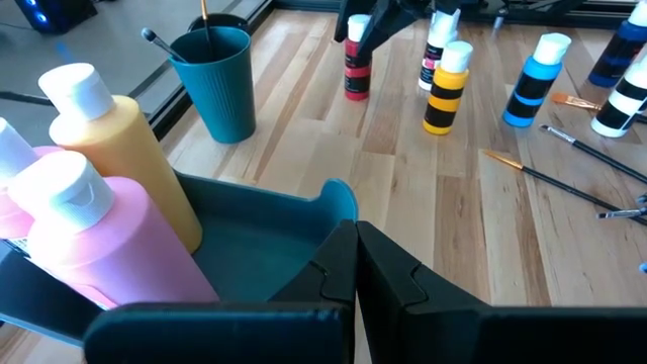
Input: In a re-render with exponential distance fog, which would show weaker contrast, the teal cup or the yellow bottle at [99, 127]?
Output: the teal cup
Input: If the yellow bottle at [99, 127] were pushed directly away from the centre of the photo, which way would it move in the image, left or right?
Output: left
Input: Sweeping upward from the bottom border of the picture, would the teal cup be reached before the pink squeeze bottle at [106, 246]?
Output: no
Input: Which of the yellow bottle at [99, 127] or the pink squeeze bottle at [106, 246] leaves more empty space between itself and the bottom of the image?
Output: the yellow bottle
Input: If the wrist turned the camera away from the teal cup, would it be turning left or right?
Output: right
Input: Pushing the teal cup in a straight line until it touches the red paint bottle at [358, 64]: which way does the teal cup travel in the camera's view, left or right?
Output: right
